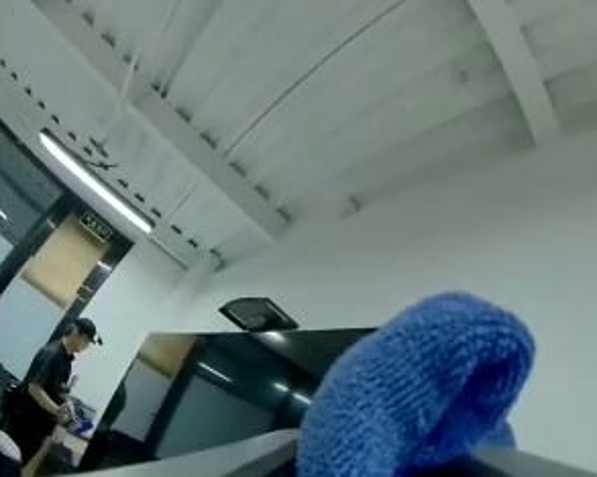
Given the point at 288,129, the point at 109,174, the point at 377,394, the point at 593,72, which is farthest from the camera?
the point at 109,174

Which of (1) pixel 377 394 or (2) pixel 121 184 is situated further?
(2) pixel 121 184

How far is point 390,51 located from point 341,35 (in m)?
0.22

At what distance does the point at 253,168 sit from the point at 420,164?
1.11 metres

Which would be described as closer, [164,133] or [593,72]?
[593,72]

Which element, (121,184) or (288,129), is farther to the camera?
(121,184)

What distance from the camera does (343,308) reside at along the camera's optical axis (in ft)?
4.00

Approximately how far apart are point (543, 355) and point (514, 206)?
0.54 meters

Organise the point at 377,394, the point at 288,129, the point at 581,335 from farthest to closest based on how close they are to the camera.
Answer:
the point at 288,129, the point at 581,335, the point at 377,394

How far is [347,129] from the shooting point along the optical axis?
1579 mm

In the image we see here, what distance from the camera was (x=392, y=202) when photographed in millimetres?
1509

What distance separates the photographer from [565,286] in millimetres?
556

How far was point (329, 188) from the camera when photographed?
1936 millimetres

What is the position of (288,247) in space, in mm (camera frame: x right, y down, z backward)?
(-71, 61, -2145)

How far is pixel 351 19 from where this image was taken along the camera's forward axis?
46.12 inches

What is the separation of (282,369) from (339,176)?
154.6 cm

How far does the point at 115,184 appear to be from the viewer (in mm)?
3220

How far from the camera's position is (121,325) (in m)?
2.97

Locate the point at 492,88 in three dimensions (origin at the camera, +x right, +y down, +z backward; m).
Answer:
(0.758, -0.653, -1.072)

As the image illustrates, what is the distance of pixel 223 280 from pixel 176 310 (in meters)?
0.69

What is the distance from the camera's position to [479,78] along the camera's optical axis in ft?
3.52

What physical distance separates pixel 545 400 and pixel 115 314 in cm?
348.2

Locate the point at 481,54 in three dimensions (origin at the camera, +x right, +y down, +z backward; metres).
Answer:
(0.670, -0.757, -1.004)
